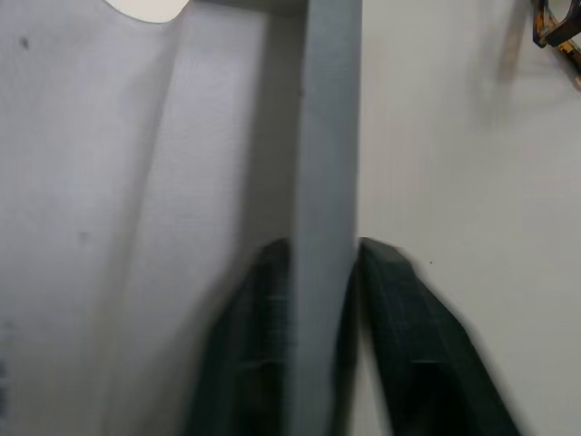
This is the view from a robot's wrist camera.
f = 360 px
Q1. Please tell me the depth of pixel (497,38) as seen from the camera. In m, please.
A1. 0.118m, roughly.

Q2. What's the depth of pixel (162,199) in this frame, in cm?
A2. Depth: 10.5cm.

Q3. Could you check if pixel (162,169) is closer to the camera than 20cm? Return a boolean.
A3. True

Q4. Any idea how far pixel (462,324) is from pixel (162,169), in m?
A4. The distance is about 0.090m.

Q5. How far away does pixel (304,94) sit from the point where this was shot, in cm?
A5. I'd estimate 10.2cm.

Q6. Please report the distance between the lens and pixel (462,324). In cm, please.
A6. I'd say 7.4cm.

